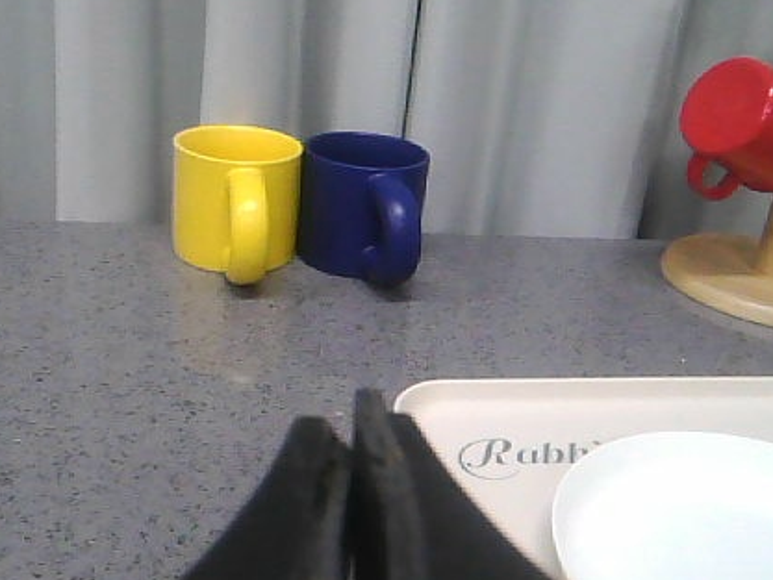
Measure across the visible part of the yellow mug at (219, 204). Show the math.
Actual span: about 8.2 cm
Endpoints: (175, 203), (297, 206)
Span in pixels = sqrt((297 - 175)^2 + (206 - 203)^2) = 122 px
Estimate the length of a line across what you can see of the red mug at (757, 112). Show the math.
Actual span: about 8.7 cm
Endpoints: (750, 57), (769, 191)
Span in pixels = sqrt((769 - 750)^2 + (191 - 57)^2) = 135 px
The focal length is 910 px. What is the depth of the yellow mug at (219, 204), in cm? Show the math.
Distance from the camera = focal length * actual span / span in pixels = 910 * 8.2 / 122 = 61.2 cm
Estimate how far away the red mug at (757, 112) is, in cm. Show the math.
Distance from the camera = focal length * actual span / span in pixels = 910 * 8.7 / 135 = 58.6 cm
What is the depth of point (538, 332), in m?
0.574
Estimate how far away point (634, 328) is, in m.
0.592
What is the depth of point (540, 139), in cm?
70.3
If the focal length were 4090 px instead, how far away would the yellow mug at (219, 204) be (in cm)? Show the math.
Distance from the camera = focal length * actual span / span in pixels = 4090 * 8.2 / 122 = 274.9 cm
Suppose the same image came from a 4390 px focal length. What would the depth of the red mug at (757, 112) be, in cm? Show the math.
Distance from the camera = focal length * actual span / span in pixels = 4390 * 8.7 / 135 = 282.9 cm
